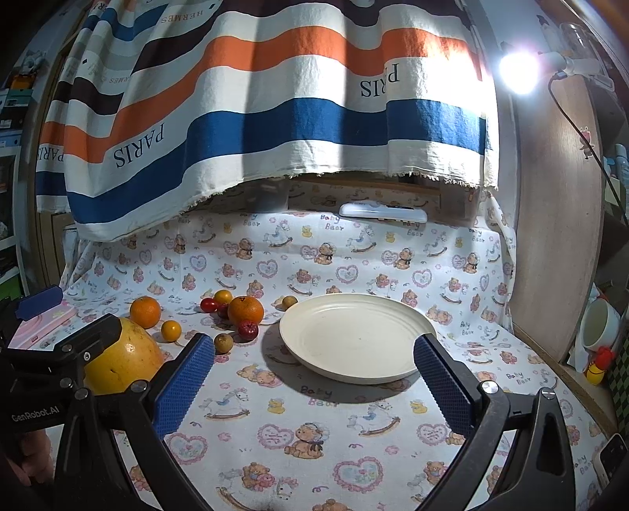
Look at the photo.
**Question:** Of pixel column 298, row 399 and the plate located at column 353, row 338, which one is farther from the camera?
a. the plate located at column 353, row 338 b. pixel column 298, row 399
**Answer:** a

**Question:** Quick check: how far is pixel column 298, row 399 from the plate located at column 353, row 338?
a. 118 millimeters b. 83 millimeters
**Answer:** a

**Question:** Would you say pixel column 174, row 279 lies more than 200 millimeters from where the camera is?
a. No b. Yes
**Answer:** b

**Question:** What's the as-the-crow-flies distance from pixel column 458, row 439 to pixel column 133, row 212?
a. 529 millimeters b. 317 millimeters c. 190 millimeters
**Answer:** a

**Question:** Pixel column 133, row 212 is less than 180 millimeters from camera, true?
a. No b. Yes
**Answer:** a

